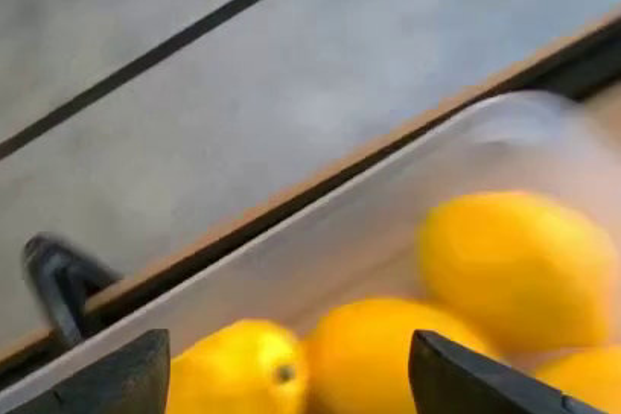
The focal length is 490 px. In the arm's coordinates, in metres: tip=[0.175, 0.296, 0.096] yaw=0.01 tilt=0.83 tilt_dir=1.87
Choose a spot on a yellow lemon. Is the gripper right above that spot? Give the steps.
Yellow lemon: pixel (359, 337)
Where the gripper would land: (338, 403)
Error right in the image ~ 0.010 m
Error up in the image ~ 0.021 m
Image right, in the arm's axes = (cos(yaw), sin(yaw)) = (cos(0.01), sin(0.01)) = (1.000, 0.010)
Image up, in the arm's axes = (-sin(yaw), cos(yaw)) = (-0.010, 1.000)
Move = error right * image right + error up * image up = 0.010 * (1.000, 0.010) + 0.021 * (-0.010, 1.000) = (0.010, 0.021) m
New position = tip + move = (0.175, 0.296) + (0.010, 0.021) = (0.185, 0.317) m
Length of the move = sqrt(0.010**2 + 0.021**2) = 0.023 m
Lined up (within 0.02 m)? 0.023 >= 0.02, so no
